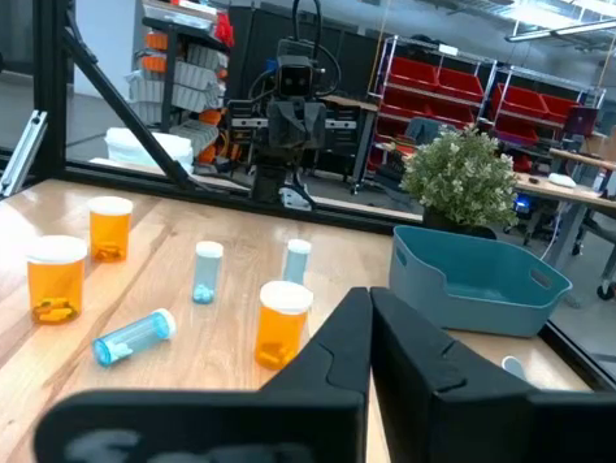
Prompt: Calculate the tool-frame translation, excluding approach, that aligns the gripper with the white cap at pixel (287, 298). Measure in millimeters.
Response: left: 42 / down: 122

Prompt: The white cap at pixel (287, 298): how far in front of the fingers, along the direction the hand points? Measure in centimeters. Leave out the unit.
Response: 21.5

